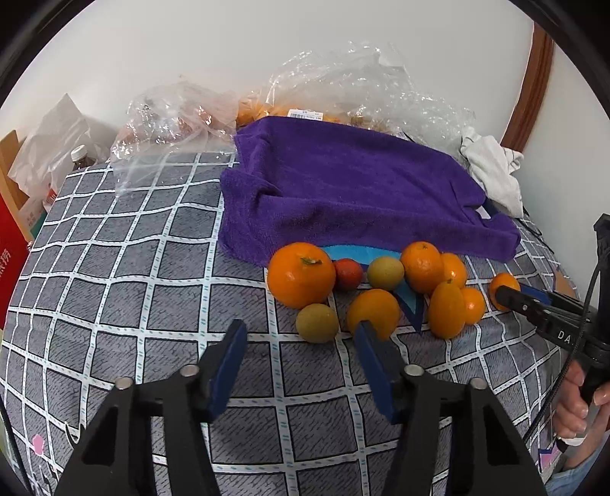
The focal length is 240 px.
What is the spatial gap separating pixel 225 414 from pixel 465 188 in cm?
40.7

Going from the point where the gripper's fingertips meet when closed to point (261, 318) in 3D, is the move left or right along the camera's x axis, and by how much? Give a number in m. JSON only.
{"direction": "left", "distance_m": 0.024}

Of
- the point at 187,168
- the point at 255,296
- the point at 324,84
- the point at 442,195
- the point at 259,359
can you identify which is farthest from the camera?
the point at 324,84

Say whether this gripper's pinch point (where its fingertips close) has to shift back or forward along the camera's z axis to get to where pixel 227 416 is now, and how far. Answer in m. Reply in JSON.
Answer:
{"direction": "back", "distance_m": 0.030}

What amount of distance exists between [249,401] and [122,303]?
0.353 feet

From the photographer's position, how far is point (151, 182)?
0.207 metres

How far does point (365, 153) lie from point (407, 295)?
0.236 meters

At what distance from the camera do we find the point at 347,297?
0.160m

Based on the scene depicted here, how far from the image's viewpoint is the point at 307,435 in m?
0.099

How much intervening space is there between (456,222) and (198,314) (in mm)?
229

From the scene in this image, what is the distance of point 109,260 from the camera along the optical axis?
0.472ft

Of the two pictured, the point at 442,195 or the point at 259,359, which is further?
the point at 442,195

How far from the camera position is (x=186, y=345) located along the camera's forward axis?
120mm

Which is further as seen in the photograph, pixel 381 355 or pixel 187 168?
pixel 187 168

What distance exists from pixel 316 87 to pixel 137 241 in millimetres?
379

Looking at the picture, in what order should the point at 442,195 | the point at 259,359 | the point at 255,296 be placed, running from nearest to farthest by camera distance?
the point at 259,359
the point at 255,296
the point at 442,195

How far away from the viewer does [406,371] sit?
6.9 cm

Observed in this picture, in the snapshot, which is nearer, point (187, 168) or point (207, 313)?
point (207, 313)

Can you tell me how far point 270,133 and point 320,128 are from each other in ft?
0.269

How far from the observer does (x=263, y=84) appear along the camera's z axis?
0.323 m

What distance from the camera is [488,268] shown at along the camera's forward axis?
20.9 cm

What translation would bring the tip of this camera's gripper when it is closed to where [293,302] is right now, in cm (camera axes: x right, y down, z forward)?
(-0.4, -1.3, 0.4)

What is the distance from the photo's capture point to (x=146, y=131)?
0.707ft

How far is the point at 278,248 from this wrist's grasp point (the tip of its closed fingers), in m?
0.056

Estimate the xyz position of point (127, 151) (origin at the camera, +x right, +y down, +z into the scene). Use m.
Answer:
(-0.213, -0.139, 0.202)

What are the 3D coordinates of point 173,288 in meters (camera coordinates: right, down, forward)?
(-0.087, 0.016, 0.142)

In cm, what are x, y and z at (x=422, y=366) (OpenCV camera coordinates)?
(8.2, 6.8, 13.2)
